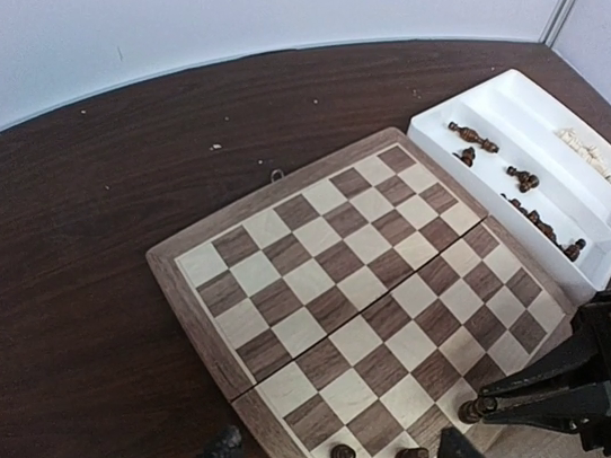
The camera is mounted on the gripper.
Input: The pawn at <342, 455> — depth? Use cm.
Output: I'd estimate 21.6 centimeters.
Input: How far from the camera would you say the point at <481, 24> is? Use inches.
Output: The point at <481, 24> sits about 24.8 inches away.
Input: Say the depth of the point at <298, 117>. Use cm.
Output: The point at <298, 117> sits about 43.8 centimeters away.
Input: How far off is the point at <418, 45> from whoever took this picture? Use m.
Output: Somewhere near 0.572 meters.
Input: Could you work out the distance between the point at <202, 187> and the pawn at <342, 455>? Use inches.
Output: The distance is about 10.8 inches.
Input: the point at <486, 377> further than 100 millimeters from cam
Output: yes
